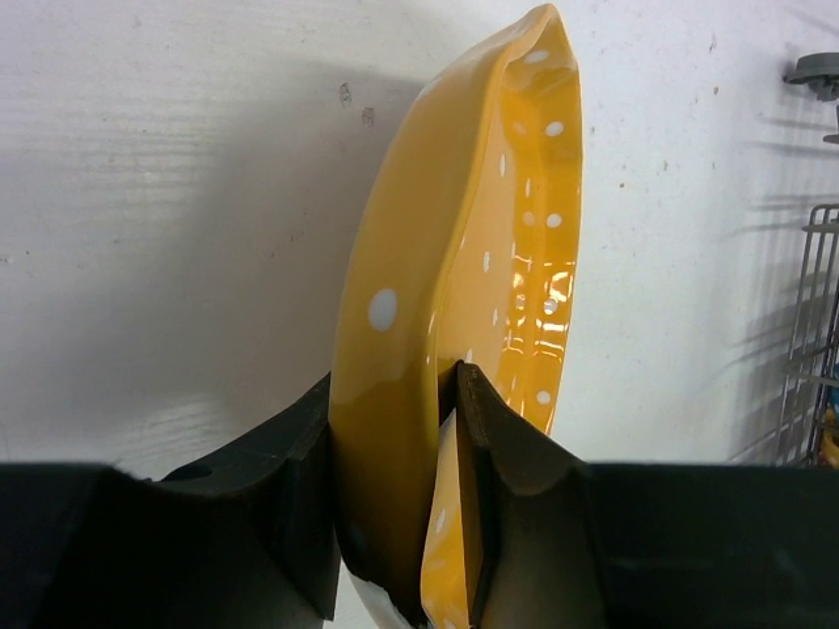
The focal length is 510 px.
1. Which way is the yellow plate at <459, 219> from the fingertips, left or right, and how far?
Right: 0.5 inches
